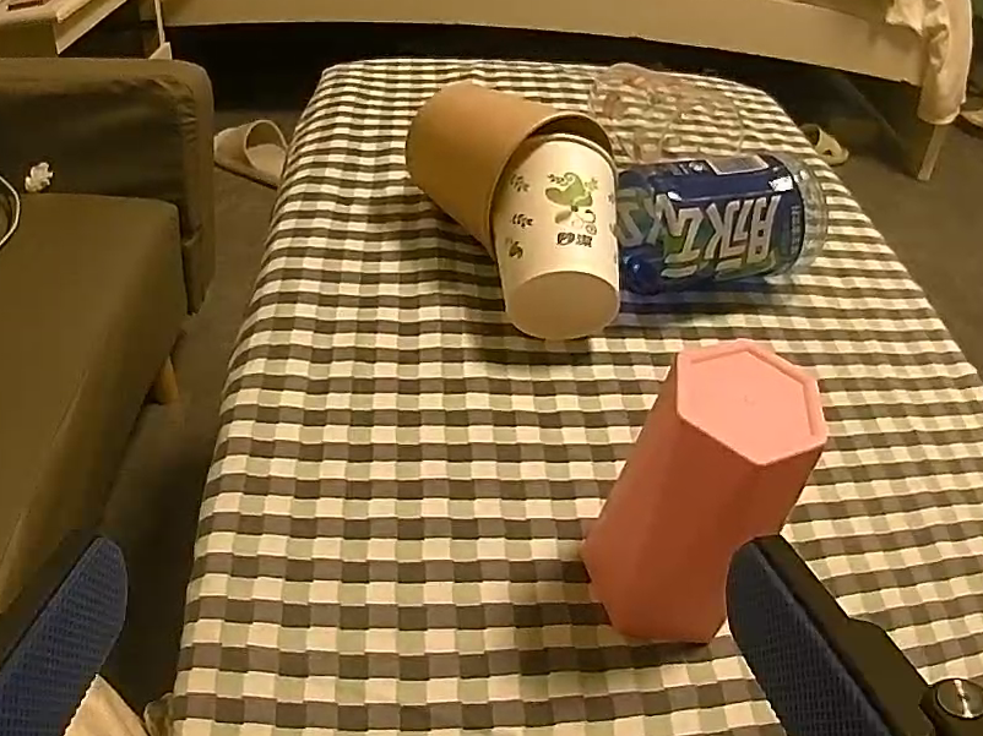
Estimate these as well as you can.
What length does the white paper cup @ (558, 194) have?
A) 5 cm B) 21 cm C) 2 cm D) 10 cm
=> D
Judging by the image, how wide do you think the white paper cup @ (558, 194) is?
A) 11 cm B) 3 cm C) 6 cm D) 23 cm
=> C
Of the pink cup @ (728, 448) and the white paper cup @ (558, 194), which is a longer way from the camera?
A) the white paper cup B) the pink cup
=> A
